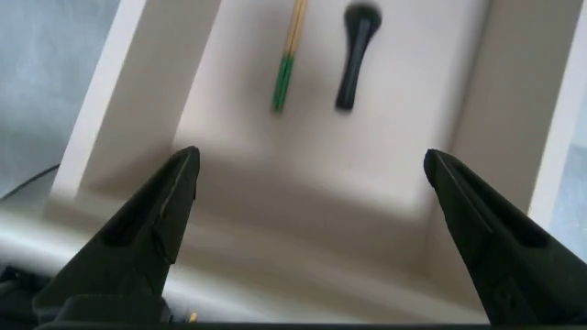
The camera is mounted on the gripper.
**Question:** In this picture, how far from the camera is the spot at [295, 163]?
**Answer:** roughly 38.0 centimeters

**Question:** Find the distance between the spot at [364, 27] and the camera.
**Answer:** roughly 38.7 centimeters

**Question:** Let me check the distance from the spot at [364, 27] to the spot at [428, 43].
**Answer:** roughly 9.1 centimeters

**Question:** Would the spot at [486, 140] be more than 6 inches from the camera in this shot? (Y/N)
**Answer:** Y

